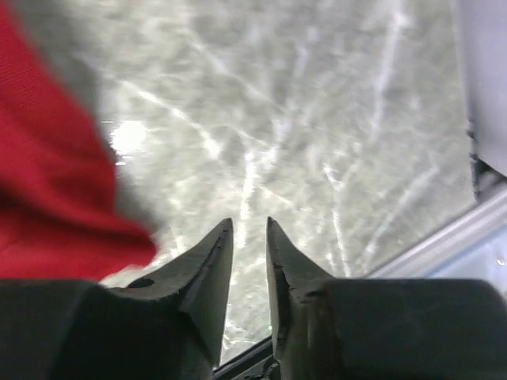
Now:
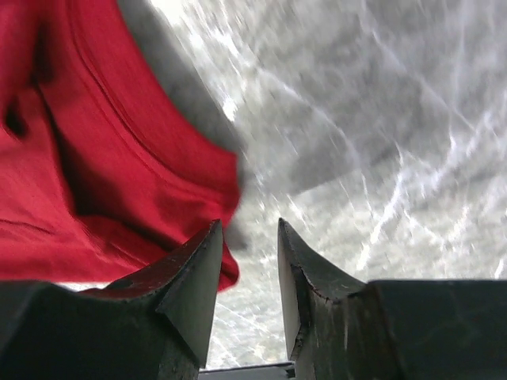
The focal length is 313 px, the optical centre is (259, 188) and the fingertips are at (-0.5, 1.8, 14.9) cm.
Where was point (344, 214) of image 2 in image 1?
[214, 197]
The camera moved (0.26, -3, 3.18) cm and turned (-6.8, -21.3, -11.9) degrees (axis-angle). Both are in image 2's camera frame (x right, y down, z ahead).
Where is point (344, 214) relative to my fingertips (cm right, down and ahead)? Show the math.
Same point in image 1: (214, 197)
Lens distortion: small
Without the rotation = (214, 197) rotated by (6.8, 21.3, 11.9) degrees = (334, 162)
Shift in y = 162 - 214 = -52 px
Pixels from centre = 162 - 188 = -26 px
Depth = (focal length · move down - pixels from centre · move ahead) / shift = (313 · (-3) - (-26) · 3.18) / (-52) = (-939 - (-82.68)) / (-52) = -856.32 / (-52) = 16.5 cm
Right of the camera = (x - centre x) · depth / focal length = (344 - 259) · 16.5 / 313 = 4.5 cm
Down from the camera = (y - centre y) · depth / focal length = (214 - 188) · 16.5 / 313 = 1.4 cm
From the fingertips = (right, down, depth) - fingertips = (4.5, 1.4, 16.5) - (-0.5, 1.8, 14.9) = (5.0, -0.4, 1.6) cm
Is that point where the fingertips would close? maybe
